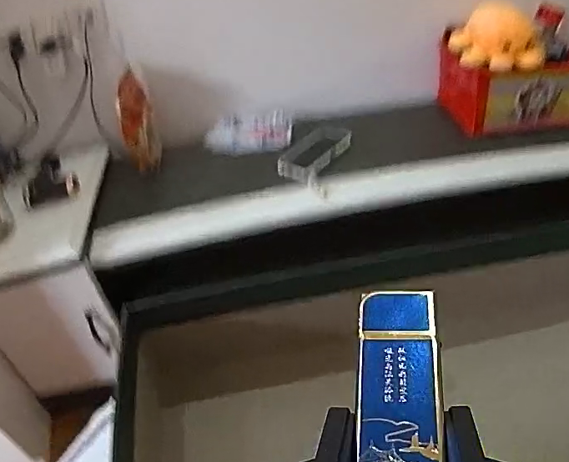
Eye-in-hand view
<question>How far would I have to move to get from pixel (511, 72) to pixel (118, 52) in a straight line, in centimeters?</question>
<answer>approx. 81.9 centimeters</answer>
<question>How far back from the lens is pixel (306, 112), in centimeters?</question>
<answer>approx. 118.7 centimeters</answer>
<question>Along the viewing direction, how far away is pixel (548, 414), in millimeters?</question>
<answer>approx. 221 millimeters</answer>
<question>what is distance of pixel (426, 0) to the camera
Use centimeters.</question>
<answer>approx. 104.5 centimeters</answer>
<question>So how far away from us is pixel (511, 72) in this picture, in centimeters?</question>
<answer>approx. 94.7 centimeters</answer>
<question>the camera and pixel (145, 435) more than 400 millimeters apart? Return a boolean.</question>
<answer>false</answer>
